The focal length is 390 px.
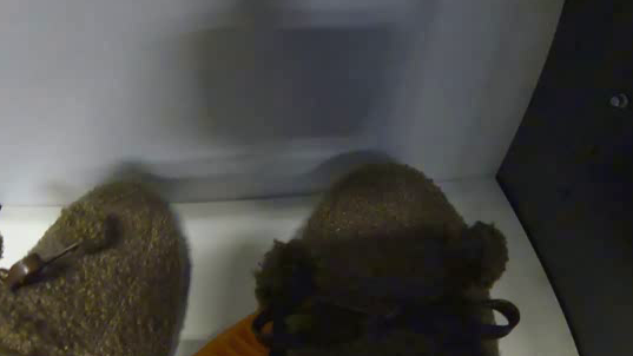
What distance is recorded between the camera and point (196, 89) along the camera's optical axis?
157 millimetres

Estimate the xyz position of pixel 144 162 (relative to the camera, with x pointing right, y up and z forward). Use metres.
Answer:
(-0.091, 0.009, 0.190)

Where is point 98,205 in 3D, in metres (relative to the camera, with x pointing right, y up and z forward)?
(-0.104, -0.017, 0.164)

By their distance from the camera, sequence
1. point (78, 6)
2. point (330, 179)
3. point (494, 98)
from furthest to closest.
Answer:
point (330, 179), point (494, 98), point (78, 6)

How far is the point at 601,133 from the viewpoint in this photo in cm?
13.1

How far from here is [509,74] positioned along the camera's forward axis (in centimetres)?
16.6

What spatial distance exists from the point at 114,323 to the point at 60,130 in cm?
11.3

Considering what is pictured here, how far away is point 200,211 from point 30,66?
13.3 cm

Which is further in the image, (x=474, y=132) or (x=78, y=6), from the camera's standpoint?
(x=474, y=132)

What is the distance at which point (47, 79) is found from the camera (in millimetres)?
140

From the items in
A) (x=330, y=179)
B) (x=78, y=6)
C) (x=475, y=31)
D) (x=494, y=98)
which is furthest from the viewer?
(x=330, y=179)

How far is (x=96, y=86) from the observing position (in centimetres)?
14.8

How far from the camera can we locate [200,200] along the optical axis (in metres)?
0.221

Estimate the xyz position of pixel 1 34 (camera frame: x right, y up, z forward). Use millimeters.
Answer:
(-138, 69, 116)

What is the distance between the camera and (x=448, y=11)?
13.7 cm

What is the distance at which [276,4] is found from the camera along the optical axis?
13.0 cm

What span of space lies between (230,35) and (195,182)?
101 millimetres

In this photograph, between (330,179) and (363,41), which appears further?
(330,179)

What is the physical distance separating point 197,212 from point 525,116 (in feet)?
0.648

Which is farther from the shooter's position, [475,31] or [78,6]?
[475,31]

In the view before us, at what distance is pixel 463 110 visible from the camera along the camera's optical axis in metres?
0.183

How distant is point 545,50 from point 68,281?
0.242 meters

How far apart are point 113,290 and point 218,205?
0.321 ft
